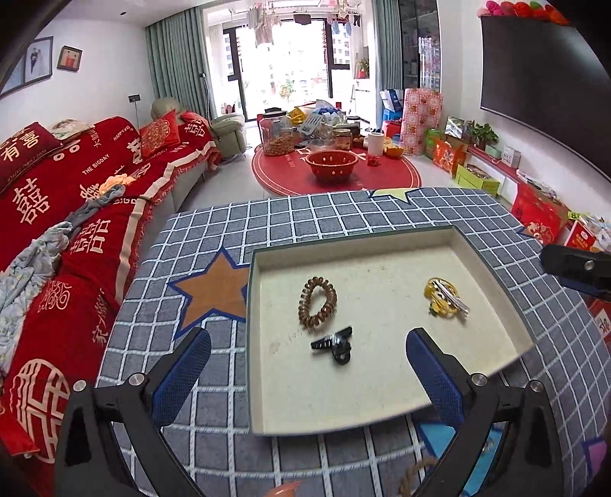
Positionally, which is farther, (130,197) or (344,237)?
(130,197)

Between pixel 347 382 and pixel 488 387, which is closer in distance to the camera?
pixel 488 387

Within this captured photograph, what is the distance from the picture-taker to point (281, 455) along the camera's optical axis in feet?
0.481

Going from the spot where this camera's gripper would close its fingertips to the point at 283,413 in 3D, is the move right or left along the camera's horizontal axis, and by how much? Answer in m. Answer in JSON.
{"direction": "left", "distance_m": 0.021}

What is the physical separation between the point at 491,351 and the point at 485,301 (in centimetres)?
7.3

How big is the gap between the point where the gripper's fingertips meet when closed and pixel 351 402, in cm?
10.6

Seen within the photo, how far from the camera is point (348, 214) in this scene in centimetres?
39.4

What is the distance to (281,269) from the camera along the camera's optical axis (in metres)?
0.304

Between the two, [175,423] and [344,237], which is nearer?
[175,423]

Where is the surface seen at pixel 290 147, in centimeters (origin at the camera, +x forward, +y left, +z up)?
(105.4, 8.5, 55.7)

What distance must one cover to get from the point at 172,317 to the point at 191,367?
0.696 ft

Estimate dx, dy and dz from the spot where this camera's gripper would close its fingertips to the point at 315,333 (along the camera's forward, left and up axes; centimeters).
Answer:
(10.1, -0.8, -3.8)

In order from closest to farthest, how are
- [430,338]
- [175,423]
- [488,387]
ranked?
1. [488,387]
2. [430,338]
3. [175,423]

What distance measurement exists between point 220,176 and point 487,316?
7.546ft

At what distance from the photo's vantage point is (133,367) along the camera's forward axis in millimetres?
204

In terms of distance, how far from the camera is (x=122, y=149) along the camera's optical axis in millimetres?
1300

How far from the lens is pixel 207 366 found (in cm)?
21.1

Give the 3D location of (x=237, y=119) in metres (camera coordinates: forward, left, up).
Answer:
(2.078, 0.747, 1.502)

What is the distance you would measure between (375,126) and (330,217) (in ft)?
11.019

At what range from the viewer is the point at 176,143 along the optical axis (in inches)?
61.37

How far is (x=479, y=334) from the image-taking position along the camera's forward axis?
205 mm

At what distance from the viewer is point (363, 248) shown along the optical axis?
30.2 centimetres

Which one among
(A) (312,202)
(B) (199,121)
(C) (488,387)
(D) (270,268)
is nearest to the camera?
(C) (488,387)

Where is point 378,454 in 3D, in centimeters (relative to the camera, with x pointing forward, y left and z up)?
(14.0, -5.8, -15.8)

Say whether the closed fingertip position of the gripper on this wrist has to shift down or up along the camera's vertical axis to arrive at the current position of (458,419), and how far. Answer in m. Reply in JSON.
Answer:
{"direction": "down", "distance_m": 0.017}

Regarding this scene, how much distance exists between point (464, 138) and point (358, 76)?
8.868 ft

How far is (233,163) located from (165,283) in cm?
239.0
